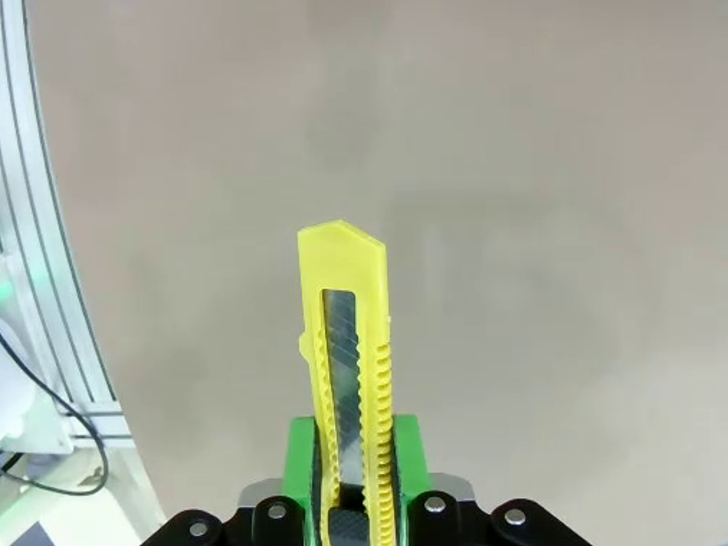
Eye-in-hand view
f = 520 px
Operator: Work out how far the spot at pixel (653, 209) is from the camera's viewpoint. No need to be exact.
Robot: about 0.26 m
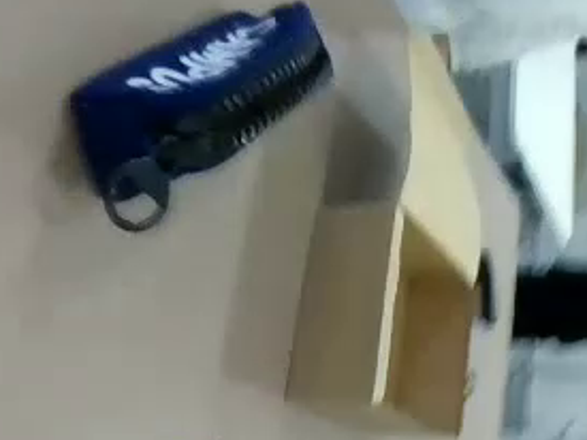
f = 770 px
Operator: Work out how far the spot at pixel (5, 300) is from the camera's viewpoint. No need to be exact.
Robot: about 0.42 m
